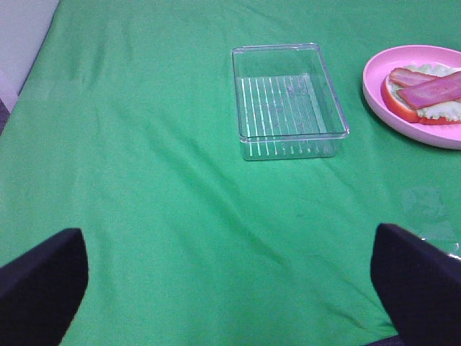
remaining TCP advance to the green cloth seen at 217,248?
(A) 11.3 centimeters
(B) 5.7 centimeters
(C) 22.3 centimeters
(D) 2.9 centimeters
(C) 22.3 centimeters
